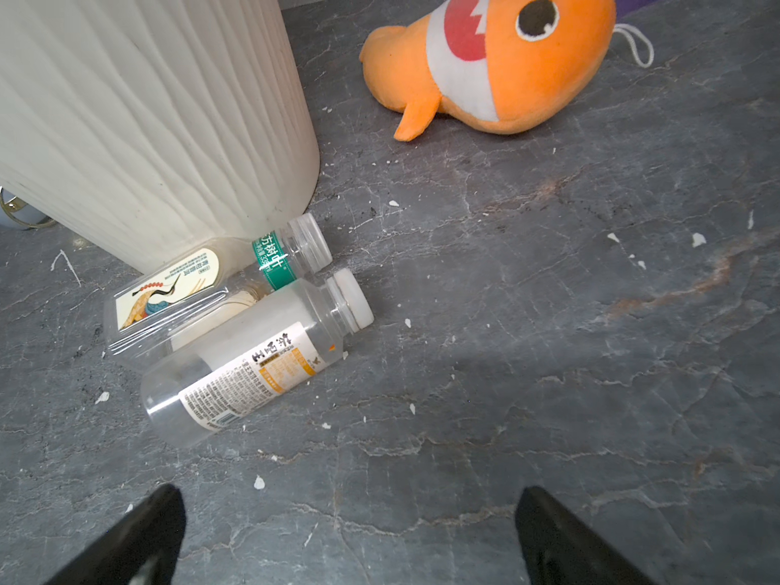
**For alignment with the orange plush shark at 490,62, what lateral step should the arm take? Tell me briefly.**
About 9.7 cm to the right.

**In the wrist cam, what up/down offset separates the end effector's pointing axis from the orange plush shark at 490,62? Tell me briefly.**
About 12.1 cm up.

**Tell me the distance from the viewpoint to the orange plush shark at 490,62. Tell me briefly.**
Approximately 23.0 cm.

